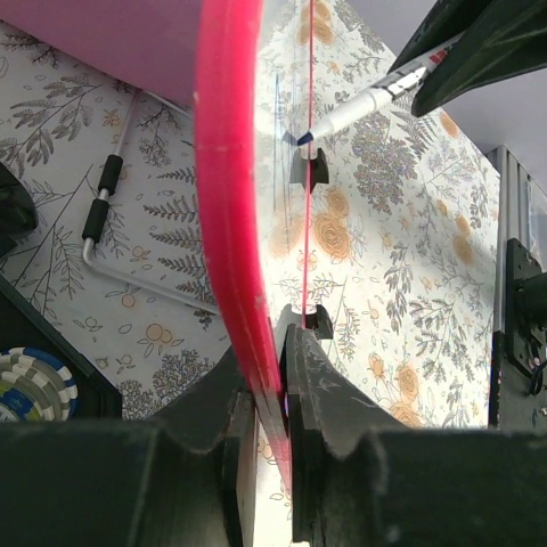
Along the line the hand is pointing, how far ahead of the fingertips does the marker lie (millimetres)?
around 104 mm

Looking at the image, is the marker situated on the gripper's left or right?
right

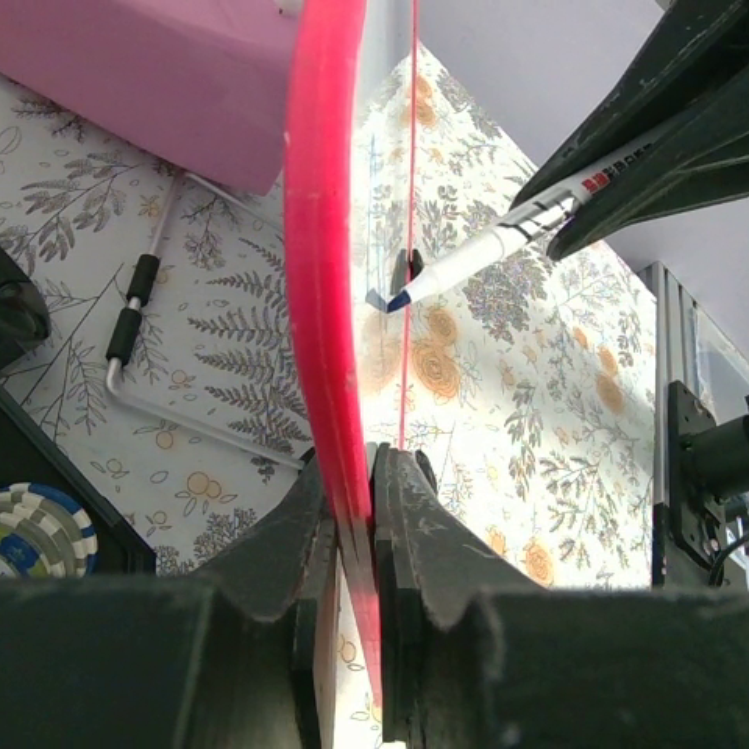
Along the line the hand is pointing, how far ahead of the fingertips does the marker lie (millimetres)?
around 74 mm

Looking at the image, is the marker situated on the gripper's left or right?
right

